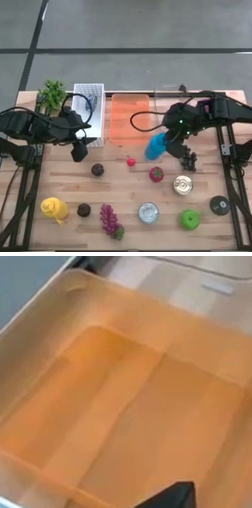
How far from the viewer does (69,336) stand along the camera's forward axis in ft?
1.809

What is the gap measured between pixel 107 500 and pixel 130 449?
0.051 m

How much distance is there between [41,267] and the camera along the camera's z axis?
1.988m

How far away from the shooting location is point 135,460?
0.457m

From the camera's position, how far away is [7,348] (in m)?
0.504

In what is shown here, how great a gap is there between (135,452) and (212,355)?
11.6cm

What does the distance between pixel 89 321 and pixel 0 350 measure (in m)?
0.099

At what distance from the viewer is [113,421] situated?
0.486 meters

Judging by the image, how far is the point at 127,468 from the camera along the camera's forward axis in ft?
1.491

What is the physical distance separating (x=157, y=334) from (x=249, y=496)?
18.7 cm

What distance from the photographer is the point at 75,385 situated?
51.9cm

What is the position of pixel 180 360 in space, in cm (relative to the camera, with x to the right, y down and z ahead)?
(5.5, -2.2, 51.1)

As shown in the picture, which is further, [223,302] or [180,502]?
[223,302]

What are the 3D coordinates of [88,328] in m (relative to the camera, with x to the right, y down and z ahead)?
(-0.035, -0.055, 0.558)

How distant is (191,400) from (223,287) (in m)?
0.151

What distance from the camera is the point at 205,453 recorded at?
1.465 ft

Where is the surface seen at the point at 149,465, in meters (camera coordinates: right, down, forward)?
(0.021, 0.073, 0.452)

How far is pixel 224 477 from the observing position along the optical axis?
1.411 ft

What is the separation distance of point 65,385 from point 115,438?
8.2cm
